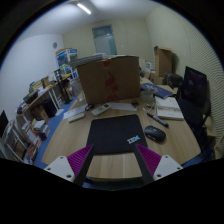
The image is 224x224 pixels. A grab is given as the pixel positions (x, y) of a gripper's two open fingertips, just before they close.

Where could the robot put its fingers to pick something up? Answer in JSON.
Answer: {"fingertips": [[129, 103], [139, 106]]}

